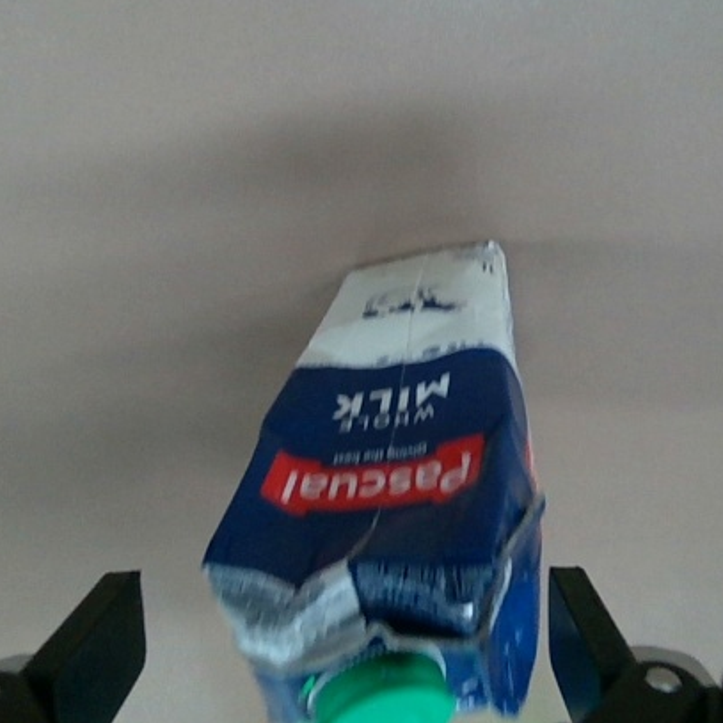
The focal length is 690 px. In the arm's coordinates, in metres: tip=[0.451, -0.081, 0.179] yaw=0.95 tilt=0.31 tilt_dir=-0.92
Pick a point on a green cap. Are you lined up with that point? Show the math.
Green cap: pixel (389, 704)
Going straight down, the gripper lands at: (346, 579)
Error right in the picture ≈ 0.012 m
Error up in the picture ≈ -0.013 m
Picture right, in the arm's axes = (cos(yaw), sin(yaw)) = (cos(0.95), sin(0.95)) = (0.582, 0.813)
Picture up, in the arm's axes = (-sin(yaw), cos(yaw)) = (-0.813, 0.582)
Move = error right × picture right + error up × picture up = 0.012 × (0.582, 0.813) + (-0.013) × (-0.813, 0.582) = (0.018, 0.002) m
New position = tip + move = (0.451, -0.081) + (0.018, 0.002) = (0.469, -0.079) m
Length of the move = √(0.018² + 0.002²) = 0.018 m
Lined up (within 0.02 m)? 0.018 < 0.02, so yes
